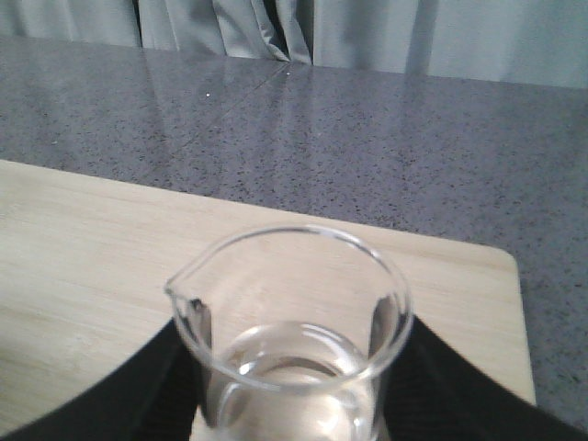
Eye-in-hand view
> What's the distance to the spot at pixel (55, 201) from the camera position? A rough figure will do.
24 centimetres.
> Length of the straight line joining the spot at pixel (404, 240) and the spot at pixel (10, 305)? A rough figure will do.
16 centimetres.
> Tell me the distance from the viewpoint to the spot at pixel (540, 50). A rough figure will do.
45 centimetres.
> Depth check: which is nearer the camera, the spot at pixel (266, 235) or the spot at pixel (404, 240)?
The spot at pixel (266, 235).
> Is it the spot at pixel (560, 350) or the spot at pixel (251, 350) that's farther from the camera?
The spot at pixel (560, 350).
> Determine the distance from the spot at pixel (540, 50) to the spot at pixel (266, 235). A rough figure will do.
45 centimetres.
